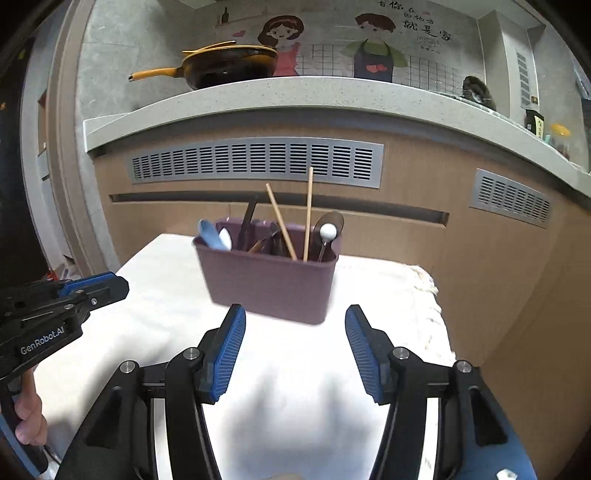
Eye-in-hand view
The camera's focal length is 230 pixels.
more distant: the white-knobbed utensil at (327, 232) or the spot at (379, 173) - The spot at (379, 173)
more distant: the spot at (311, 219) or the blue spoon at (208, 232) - The spot at (311, 219)
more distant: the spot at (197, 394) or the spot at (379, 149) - The spot at (379, 149)
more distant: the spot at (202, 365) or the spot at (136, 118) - The spot at (136, 118)
